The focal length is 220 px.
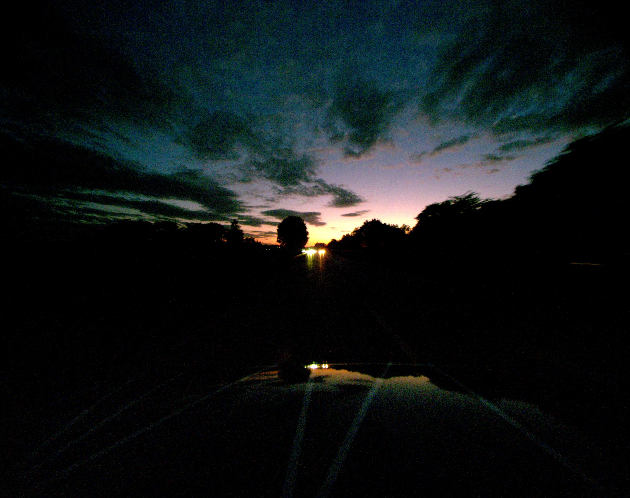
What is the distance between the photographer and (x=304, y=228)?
71.1 metres

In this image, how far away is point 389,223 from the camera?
63.8 metres

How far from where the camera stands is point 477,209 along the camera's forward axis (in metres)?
31.7

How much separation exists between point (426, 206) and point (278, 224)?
4161 cm

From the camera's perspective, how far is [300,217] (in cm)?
7079

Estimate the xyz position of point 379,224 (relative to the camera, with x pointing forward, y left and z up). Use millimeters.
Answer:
(73283, -20844, 8903)

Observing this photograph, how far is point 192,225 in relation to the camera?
6822 cm

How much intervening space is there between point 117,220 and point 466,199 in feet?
267

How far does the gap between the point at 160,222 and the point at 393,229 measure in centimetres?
6637

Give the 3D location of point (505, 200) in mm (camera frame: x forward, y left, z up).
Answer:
(40319, -34520, 9165)

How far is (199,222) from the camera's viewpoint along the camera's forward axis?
68.0 m

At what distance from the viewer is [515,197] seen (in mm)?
38496

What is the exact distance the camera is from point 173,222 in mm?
68073

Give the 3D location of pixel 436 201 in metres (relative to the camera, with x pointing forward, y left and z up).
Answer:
(36.16, -19.72, 8.12)

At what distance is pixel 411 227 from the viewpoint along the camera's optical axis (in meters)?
79.9
